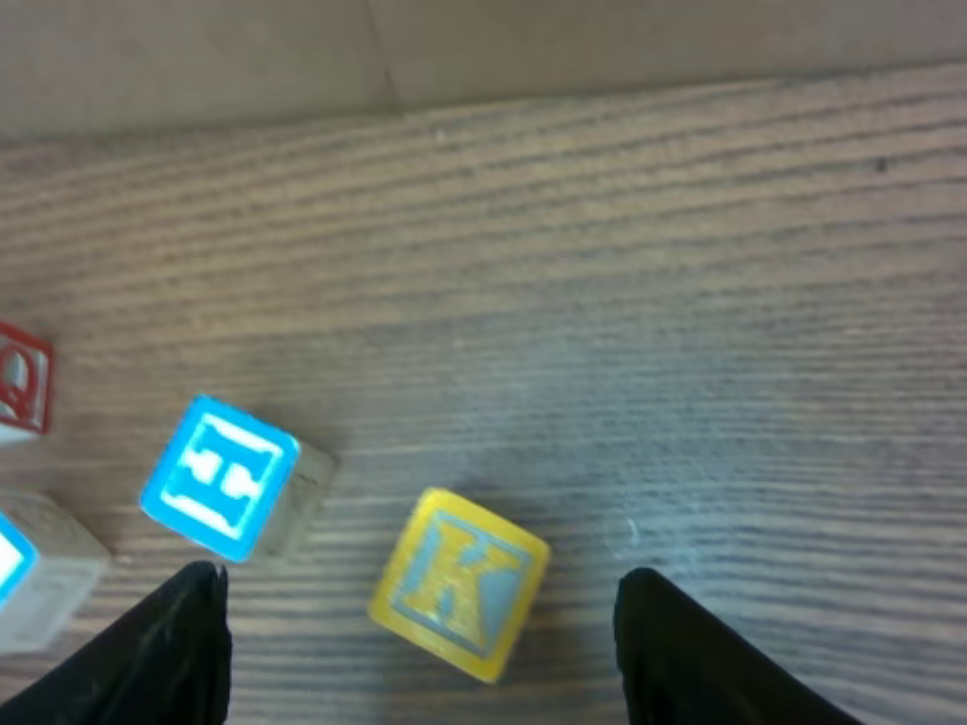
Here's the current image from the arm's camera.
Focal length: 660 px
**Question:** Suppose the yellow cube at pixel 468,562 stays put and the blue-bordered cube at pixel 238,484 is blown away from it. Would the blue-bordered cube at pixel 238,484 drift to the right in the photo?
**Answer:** no

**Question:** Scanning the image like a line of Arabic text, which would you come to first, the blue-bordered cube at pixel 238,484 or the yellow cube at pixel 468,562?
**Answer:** the yellow cube

